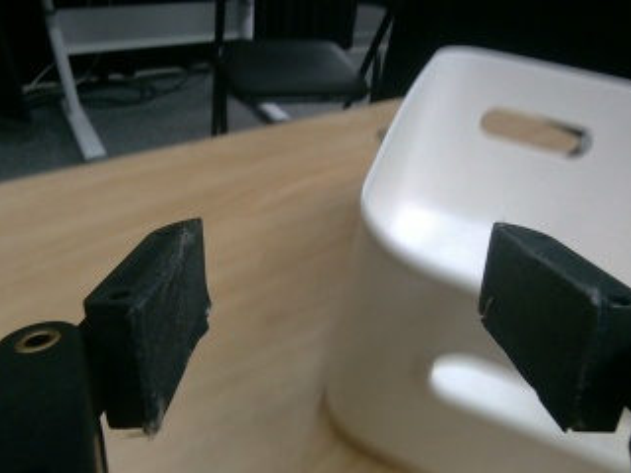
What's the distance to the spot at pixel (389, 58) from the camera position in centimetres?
144.6 cm
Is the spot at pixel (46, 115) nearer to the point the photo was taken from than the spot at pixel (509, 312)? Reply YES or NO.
NO
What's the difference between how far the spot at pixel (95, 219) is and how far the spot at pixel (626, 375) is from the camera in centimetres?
28.4 cm
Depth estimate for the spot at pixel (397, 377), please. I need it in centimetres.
18.4 cm
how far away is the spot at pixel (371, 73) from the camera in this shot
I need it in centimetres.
120.7 cm
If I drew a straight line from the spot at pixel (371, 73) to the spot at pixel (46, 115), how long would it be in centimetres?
131.9 cm
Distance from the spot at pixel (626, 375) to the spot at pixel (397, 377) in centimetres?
12.2 cm
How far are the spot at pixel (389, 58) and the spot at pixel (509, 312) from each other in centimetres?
150.4 cm
